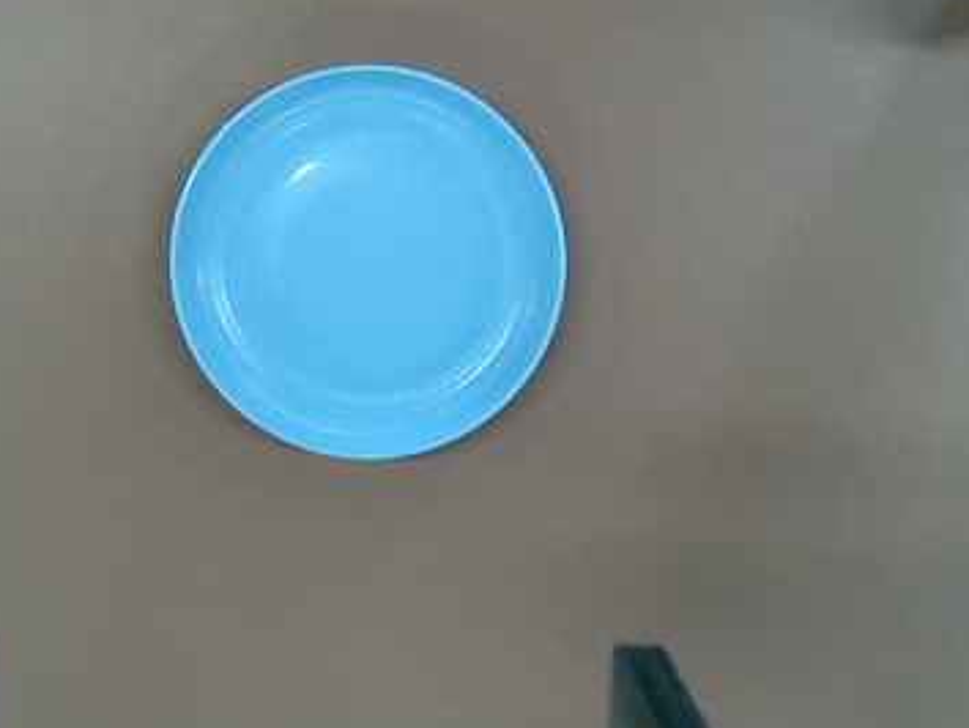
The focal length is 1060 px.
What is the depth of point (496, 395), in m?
0.55
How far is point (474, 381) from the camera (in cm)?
55.3
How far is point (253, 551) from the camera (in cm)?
57.5
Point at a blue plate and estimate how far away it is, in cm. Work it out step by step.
Location: (368, 239)
Opposite edges: (171, 262), (565, 262)
Size in the image = 565 − 171 = 394 px
Real size ≈ 20.2 cm
Distance from the camera = focal length × real size / size in the image = 1060 × 20.2 / 394 = 54.3 cm
